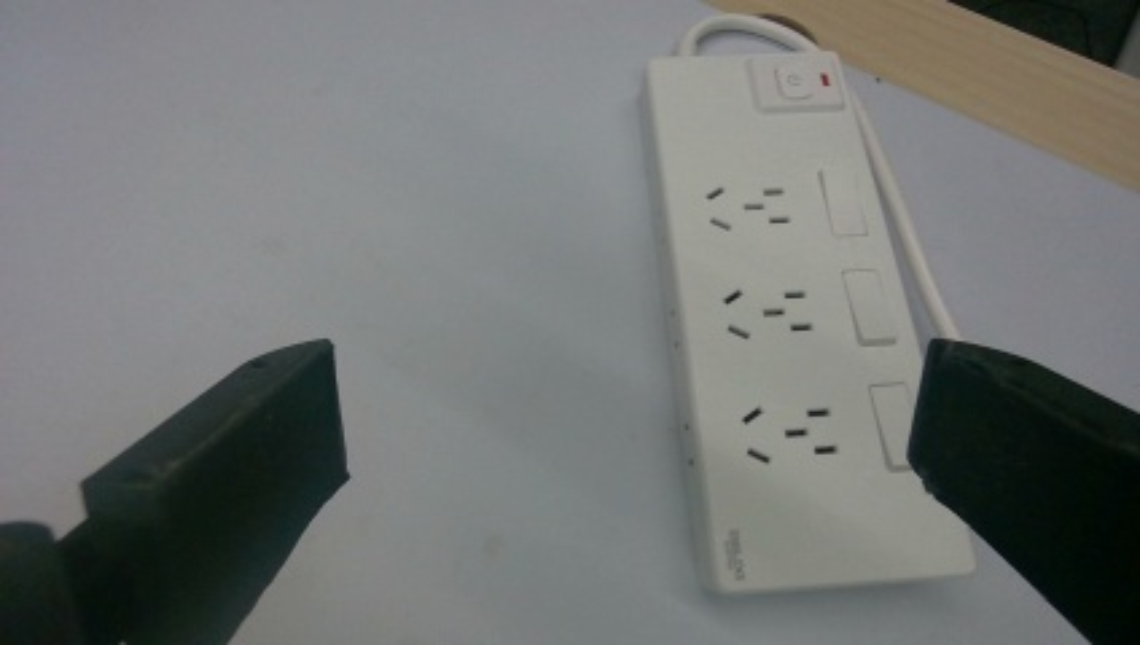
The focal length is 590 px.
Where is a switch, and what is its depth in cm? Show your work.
Location: (877, 331)
Opposite edges: (862, 269), (879, 345)
Apparent size = √((879 − 862)² + (345 − 269)²) = 78 px
Physical size ≈ 3.0 cm
Distance from the camera = focal length × physical size ÷ apparent size = 590 × 3.0 ÷ 78 = 22.7 cm
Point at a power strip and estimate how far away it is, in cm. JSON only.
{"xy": [797, 358], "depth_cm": 20.6}
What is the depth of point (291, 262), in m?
0.24
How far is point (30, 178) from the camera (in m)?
0.26
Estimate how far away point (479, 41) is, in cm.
28.6
